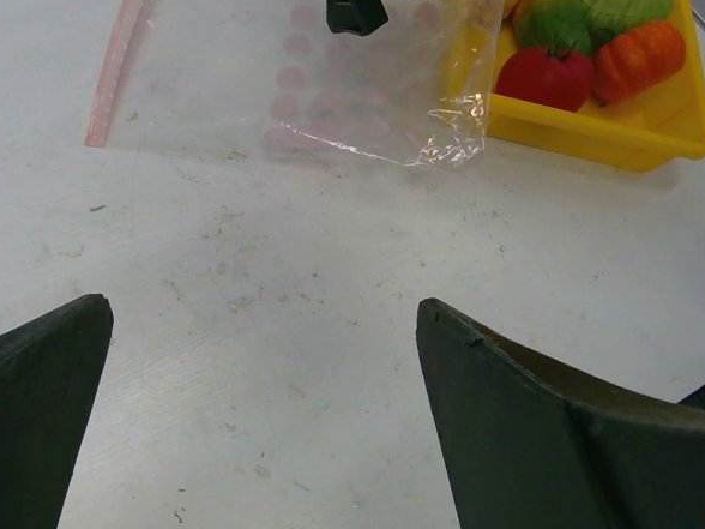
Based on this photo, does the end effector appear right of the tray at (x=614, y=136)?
Nope.
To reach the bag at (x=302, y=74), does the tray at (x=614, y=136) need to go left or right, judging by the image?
Left.
